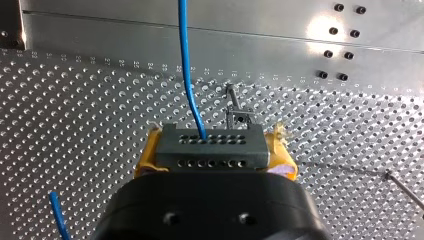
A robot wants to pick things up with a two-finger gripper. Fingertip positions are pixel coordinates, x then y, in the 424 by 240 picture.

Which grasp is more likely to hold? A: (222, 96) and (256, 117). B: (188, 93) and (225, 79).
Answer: A

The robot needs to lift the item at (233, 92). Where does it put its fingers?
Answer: [[218, 115], [256, 104]]

